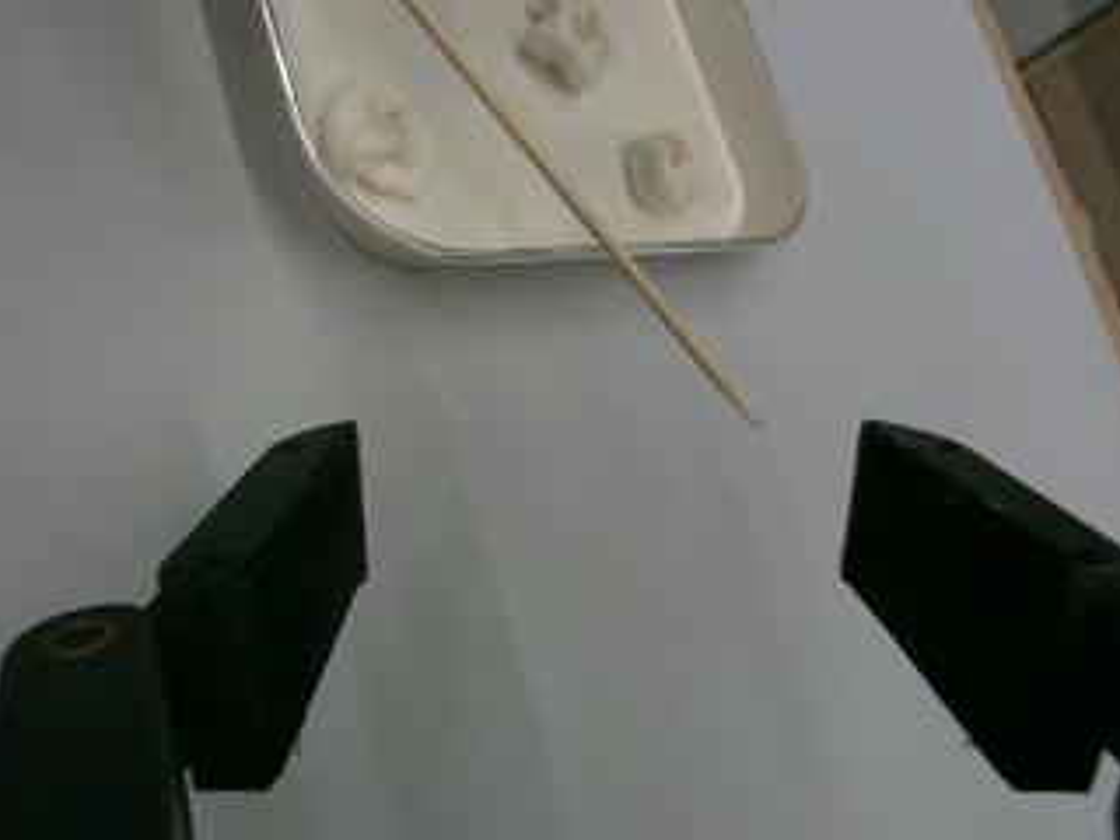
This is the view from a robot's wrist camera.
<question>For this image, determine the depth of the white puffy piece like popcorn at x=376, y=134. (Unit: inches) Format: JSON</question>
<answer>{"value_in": 6.0}</answer>
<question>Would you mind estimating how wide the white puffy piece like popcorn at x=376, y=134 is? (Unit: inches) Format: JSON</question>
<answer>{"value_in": 0.9}</answer>
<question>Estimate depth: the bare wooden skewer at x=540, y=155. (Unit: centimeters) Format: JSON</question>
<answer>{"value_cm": 17.0}</answer>
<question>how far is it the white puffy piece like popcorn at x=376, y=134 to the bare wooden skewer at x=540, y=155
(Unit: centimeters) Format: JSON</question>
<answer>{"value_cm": 3.8}</answer>
